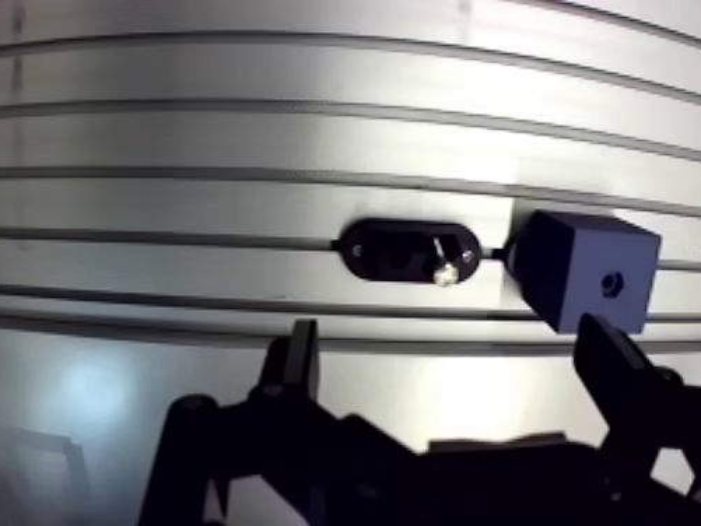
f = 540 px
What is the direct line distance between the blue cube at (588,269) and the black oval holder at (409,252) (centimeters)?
12.9

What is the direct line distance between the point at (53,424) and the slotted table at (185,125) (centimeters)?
29.2

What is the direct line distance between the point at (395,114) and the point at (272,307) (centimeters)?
17.4

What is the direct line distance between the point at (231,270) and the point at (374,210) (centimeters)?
11.6

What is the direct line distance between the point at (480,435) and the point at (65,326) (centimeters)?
36.5

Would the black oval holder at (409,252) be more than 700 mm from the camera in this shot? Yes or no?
no

